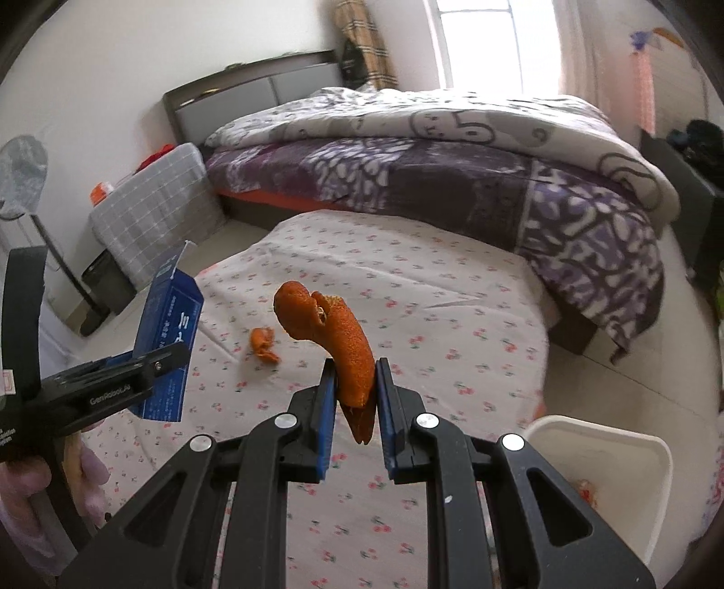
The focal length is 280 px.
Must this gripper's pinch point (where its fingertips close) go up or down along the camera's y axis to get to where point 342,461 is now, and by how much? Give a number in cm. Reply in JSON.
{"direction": "down", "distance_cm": 11.4}

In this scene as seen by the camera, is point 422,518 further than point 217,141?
No

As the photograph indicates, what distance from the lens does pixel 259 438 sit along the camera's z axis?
66 millimetres

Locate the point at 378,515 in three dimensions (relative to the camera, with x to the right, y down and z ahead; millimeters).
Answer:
(19, 185, 187)

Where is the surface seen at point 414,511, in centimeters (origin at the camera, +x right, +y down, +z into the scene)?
(4.9, 17.9, 18.3)

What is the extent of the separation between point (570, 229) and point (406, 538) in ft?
1.438

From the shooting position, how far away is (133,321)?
0.976 meters

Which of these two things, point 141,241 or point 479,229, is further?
point 141,241

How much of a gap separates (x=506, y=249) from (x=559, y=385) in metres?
0.321

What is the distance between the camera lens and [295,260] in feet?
1.512

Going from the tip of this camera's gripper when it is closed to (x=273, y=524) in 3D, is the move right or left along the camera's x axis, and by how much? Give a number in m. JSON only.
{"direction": "left", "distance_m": 0.018}

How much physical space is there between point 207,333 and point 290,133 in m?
0.846

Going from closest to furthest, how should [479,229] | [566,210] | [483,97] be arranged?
[566,210]
[479,229]
[483,97]

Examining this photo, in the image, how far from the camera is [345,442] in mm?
244

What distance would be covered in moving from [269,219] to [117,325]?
940 millimetres

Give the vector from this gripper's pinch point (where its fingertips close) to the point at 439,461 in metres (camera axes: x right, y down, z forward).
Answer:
(0.019, 0.002, -0.072)

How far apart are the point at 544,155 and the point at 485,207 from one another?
0.189m

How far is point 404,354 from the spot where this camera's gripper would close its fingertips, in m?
0.179

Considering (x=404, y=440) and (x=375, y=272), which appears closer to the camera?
(x=404, y=440)

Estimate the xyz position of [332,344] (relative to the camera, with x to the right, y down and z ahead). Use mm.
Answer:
(-9, 17, 107)

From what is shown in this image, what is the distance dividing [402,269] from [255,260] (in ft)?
0.933

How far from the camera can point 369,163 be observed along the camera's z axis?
544 mm

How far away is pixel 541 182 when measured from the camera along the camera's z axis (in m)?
0.349

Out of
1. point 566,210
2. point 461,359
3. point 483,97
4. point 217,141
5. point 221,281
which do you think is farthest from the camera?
point 217,141

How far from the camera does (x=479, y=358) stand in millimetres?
271

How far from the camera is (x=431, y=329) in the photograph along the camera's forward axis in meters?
0.310

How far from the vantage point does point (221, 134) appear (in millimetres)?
1288
